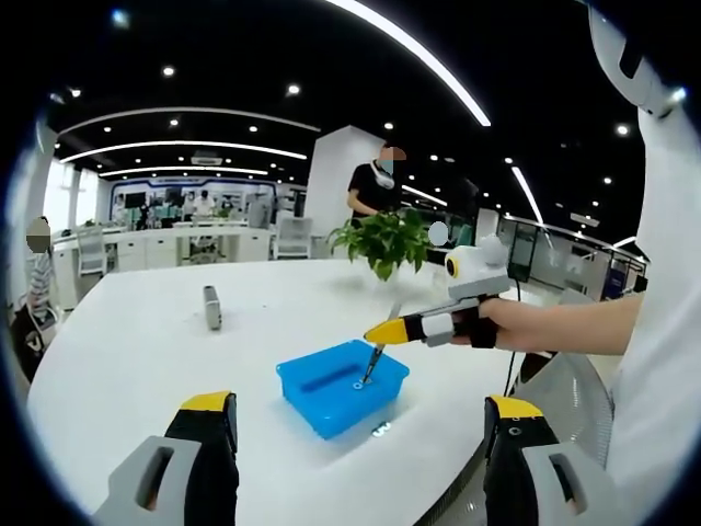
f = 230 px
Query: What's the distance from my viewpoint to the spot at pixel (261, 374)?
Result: Looks like 13.3 in.
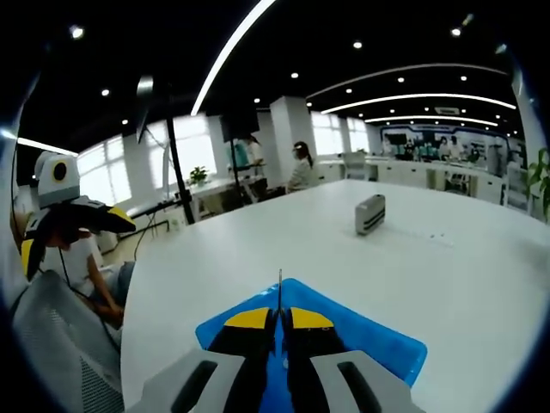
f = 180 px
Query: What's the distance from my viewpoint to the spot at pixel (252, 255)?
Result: Looks like 14.6 in.
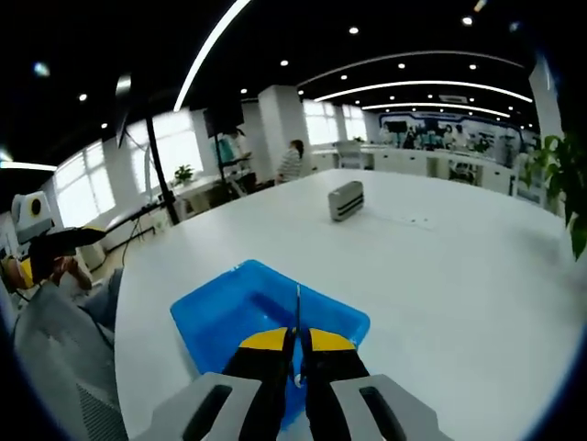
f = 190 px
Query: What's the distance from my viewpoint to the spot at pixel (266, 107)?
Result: Looks like 143.8 in.
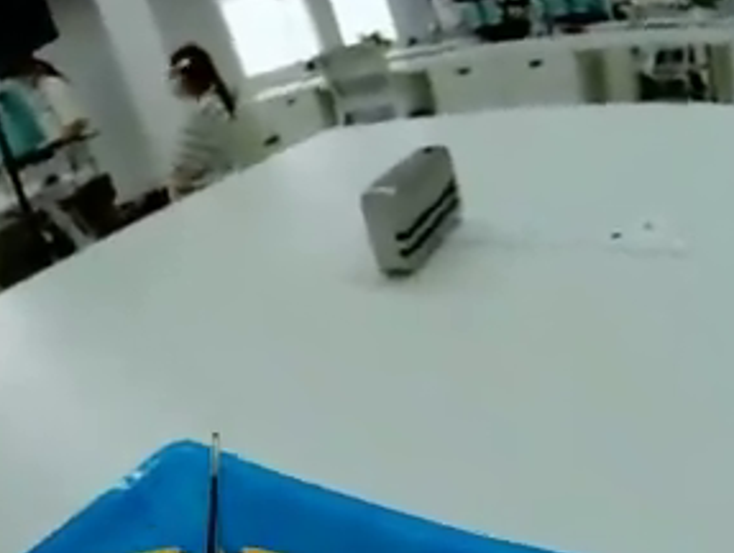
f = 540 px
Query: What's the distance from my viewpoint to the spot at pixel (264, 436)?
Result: Looks like 10.3 in.
